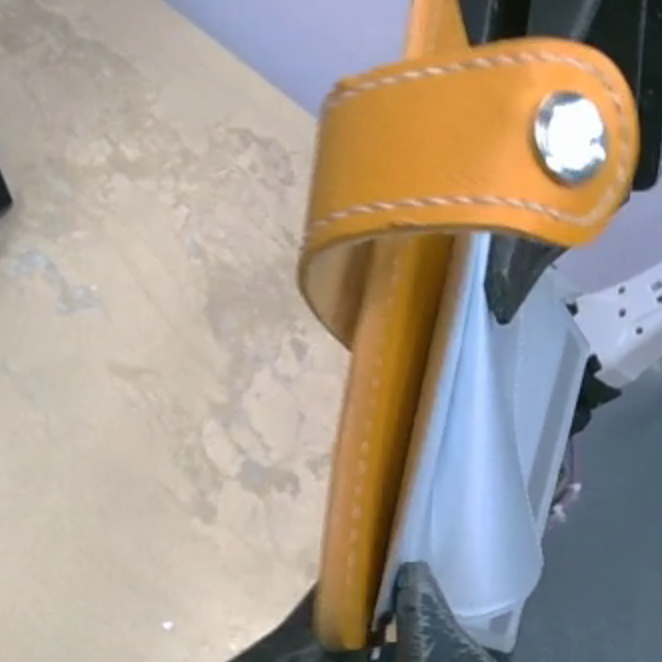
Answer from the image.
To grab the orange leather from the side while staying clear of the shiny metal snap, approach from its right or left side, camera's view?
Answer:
left
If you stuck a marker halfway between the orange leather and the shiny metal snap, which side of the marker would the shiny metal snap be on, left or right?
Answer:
right
